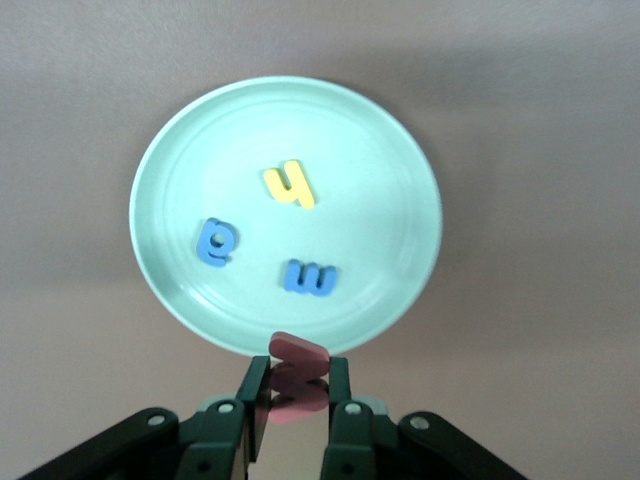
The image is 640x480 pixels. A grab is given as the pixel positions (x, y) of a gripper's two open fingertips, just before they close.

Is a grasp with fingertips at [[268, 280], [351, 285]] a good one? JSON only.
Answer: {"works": true}

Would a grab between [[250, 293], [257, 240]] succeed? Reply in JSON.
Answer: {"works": false, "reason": "misses"}

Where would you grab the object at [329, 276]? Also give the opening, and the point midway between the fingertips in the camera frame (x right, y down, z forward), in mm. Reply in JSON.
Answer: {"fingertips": [[305, 301], [317, 250]], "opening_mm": 44, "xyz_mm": [-9, 24, 289]}

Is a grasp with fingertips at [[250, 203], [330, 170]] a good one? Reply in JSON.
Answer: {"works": true}

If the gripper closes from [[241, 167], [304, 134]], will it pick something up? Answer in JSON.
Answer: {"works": false, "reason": "misses"}

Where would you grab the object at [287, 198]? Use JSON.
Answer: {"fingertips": [[259, 200], [321, 173]]}

